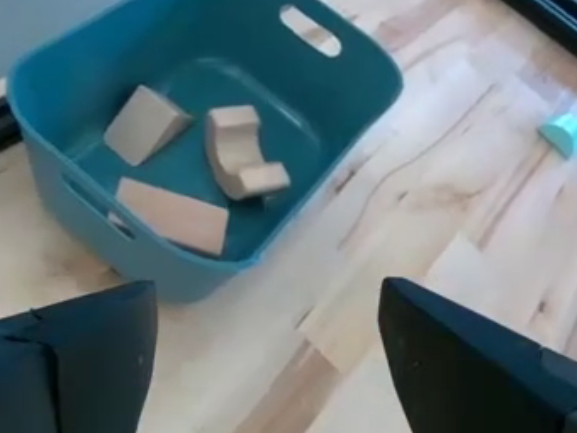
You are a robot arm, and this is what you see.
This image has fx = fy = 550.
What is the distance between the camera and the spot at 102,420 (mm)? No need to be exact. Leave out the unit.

72

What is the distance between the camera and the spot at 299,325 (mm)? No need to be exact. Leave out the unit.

315

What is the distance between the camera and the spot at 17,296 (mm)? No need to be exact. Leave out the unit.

259

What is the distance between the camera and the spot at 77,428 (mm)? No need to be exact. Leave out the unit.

63

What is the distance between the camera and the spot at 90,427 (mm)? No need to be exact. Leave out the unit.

68

